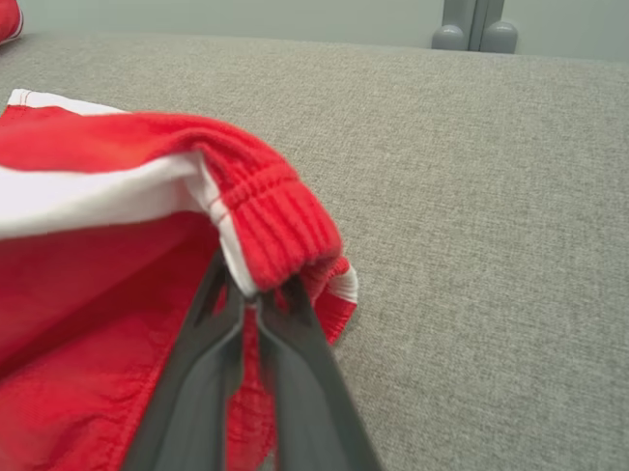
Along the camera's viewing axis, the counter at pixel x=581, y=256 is 20.1 centimetres out.
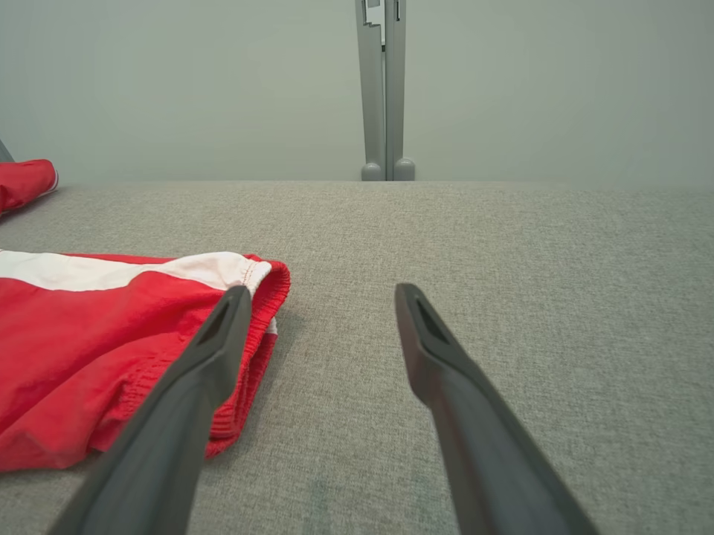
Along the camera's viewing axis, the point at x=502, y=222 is 30.7 centimetres out.
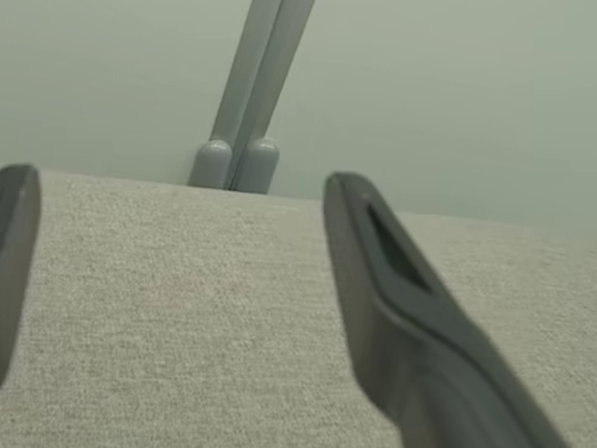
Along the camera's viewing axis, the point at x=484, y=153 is 87.6 centimetres out.
